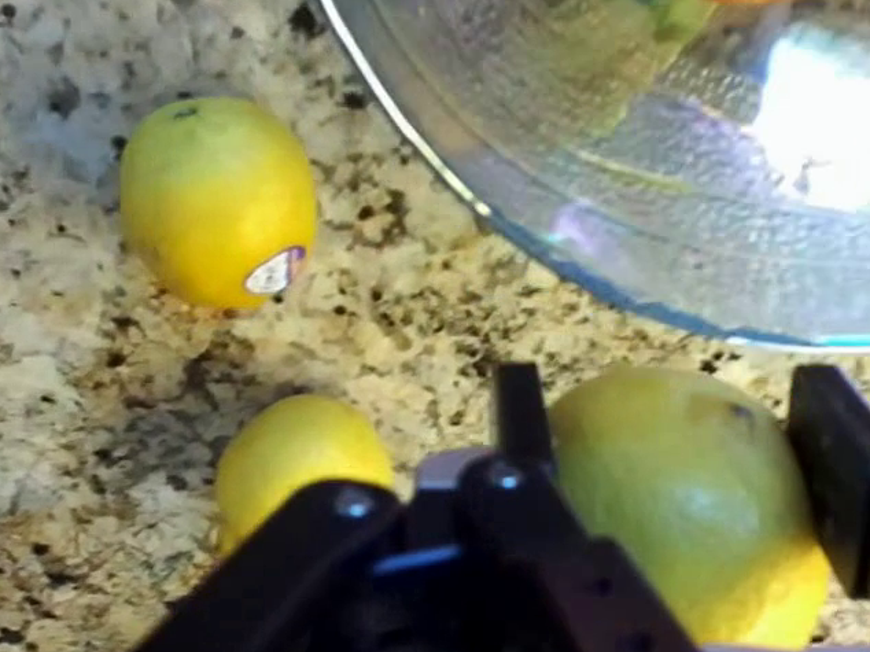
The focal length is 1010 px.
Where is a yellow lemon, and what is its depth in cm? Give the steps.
Position in the image: (217, 203)
Edges: (218, 98), (218, 306)
Size in the image = 306 - 98 = 208 px
Real size ≈ 6.0 cm
Depth = focal length · real size / size in the image = 1010 · 6.0 / 208 = 29.1 cm
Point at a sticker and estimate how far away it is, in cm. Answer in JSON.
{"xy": [272, 275], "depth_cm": 29.9}
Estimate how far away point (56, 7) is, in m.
0.30
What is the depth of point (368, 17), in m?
0.21
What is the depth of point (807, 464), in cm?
15.9
